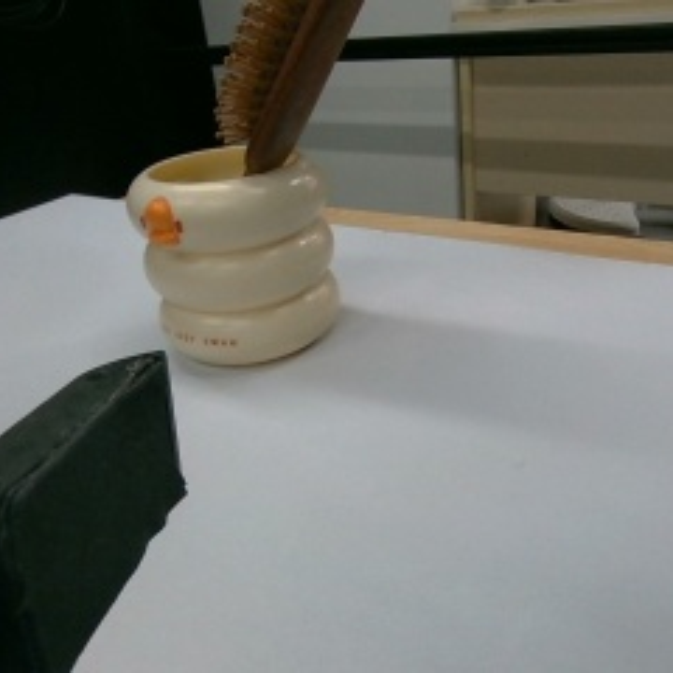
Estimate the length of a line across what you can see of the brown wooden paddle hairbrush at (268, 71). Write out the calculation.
True span ≈ 4.4 cm
Endpoints: (230, 55), (318, 92)
Span in the image = √((318 - 230)² + (92 - 55)²) = 95 px
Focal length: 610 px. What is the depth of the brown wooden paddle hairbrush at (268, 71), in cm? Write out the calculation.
Distance = focal length × true span / span in the image = 610 × 4.4 / 95 = 28.3 cm
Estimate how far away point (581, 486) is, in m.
0.234
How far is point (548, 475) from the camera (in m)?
0.240
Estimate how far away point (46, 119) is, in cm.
142.6
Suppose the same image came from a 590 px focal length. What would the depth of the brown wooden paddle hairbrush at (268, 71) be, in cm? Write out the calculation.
Distance = focal length × true span / span in the image = 590 × 4.4 / 95 = 27.3 cm
